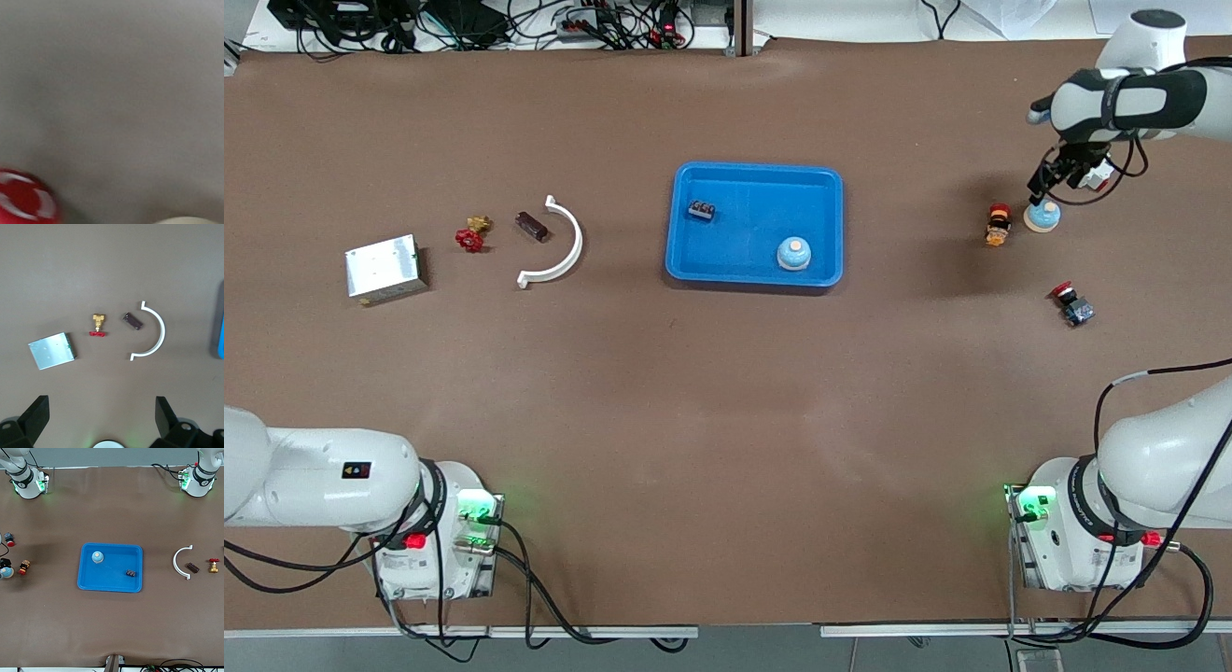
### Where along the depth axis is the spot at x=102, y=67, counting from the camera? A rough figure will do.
20 centimetres or so.

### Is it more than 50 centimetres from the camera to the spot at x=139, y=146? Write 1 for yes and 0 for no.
0

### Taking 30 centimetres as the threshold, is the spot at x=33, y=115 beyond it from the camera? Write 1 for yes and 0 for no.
0

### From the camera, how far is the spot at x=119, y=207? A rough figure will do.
The depth is 21 centimetres.

